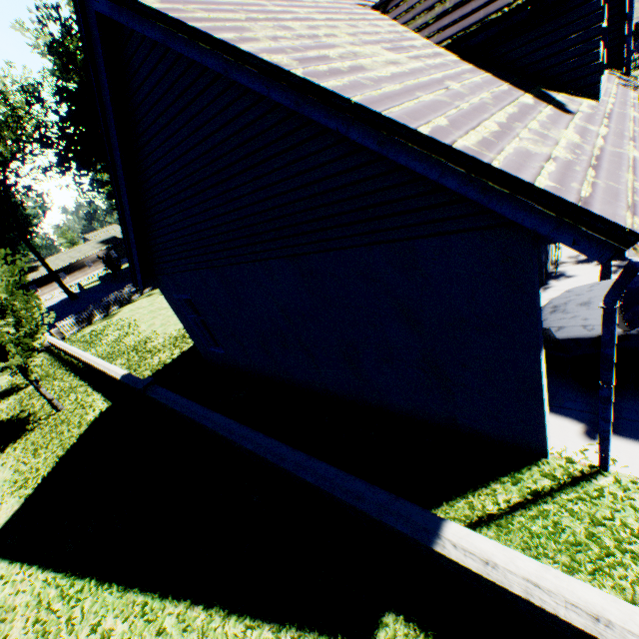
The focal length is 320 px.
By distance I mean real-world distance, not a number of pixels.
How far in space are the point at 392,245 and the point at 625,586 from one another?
170 inches

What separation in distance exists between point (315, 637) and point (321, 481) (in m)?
1.63

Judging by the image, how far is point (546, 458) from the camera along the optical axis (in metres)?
4.55

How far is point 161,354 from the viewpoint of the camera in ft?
45.2

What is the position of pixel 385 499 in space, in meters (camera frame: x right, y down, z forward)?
(0.84, 2.27, 4.03)

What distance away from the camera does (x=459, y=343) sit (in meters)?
4.31

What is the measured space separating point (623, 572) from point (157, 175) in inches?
353

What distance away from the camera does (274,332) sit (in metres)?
7.13

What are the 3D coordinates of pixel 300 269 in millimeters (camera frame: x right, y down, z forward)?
(-328, -850, 5387)

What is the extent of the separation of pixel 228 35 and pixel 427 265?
133 inches

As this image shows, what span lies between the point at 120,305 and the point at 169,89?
26.1 metres

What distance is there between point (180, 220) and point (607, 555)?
27.4ft

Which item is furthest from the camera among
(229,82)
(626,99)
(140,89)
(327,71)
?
(626,99)

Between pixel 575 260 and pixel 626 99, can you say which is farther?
pixel 575 260

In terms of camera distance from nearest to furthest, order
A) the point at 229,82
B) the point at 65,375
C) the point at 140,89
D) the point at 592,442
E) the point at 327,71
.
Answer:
the point at 327,71
the point at 229,82
the point at 592,442
the point at 140,89
the point at 65,375

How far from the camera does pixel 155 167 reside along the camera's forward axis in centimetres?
622

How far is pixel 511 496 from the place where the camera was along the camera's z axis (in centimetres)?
430

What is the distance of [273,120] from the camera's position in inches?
160

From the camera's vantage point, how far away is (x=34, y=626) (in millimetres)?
5215

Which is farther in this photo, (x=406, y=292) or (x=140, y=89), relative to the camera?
(x=140, y=89)

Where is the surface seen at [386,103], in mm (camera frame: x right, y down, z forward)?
(637, -2044, 3021)

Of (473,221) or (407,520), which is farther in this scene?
(407,520)

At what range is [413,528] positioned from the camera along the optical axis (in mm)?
3664
